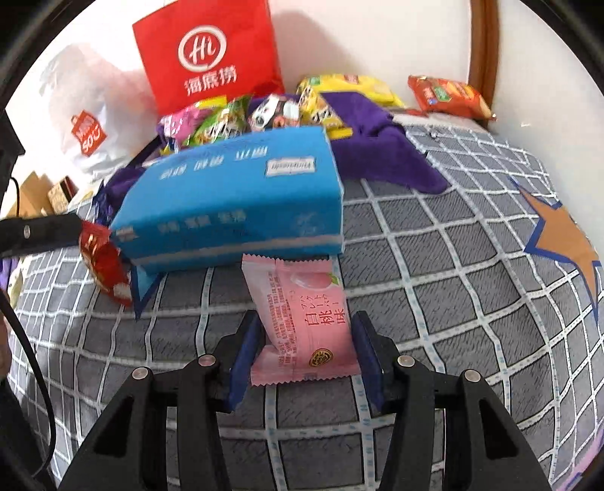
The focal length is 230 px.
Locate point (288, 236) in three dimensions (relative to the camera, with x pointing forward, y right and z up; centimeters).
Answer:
(12.9, -1.0, 1.1)

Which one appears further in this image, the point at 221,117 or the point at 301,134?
the point at 221,117

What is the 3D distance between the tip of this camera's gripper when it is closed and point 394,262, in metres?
0.07

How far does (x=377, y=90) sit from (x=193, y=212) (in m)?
0.38

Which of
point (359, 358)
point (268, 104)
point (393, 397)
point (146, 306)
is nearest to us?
point (393, 397)

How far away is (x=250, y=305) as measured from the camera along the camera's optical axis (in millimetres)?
135

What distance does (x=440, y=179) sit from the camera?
178 mm

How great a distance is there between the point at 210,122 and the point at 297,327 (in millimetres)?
231

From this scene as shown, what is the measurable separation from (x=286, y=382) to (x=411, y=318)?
0.248ft

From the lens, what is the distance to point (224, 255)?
14.2cm

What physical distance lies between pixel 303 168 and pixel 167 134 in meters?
0.22

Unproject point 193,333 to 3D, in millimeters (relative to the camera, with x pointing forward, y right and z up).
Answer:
(125, -69, -47)

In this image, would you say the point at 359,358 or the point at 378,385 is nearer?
the point at 378,385

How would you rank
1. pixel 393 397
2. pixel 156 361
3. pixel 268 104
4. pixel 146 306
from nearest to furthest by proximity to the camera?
1. pixel 393 397
2. pixel 156 361
3. pixel 146 306
4. pixel 268 104

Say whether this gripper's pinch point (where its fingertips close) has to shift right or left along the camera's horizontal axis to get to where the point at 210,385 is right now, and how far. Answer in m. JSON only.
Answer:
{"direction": "left", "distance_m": 0.034}

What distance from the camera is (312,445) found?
0.262 ft

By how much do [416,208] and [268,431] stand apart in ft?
0.59

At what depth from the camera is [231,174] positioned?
11.9cm

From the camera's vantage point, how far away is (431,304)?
0.12 m

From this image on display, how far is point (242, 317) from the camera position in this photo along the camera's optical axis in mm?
130

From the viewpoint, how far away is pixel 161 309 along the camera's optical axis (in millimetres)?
137

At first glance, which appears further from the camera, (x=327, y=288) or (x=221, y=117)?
(x=221, y=117)

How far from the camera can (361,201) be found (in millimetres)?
180

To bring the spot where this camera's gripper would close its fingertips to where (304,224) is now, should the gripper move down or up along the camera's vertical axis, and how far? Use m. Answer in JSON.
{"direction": "up", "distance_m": 0.053}

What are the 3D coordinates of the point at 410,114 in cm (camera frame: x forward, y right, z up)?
(31.6, 17.8, 24.5)

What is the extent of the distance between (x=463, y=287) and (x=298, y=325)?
0.11 metres

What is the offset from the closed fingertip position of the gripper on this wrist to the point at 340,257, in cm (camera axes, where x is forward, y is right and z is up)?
(1.9, 2.1, 3.6)
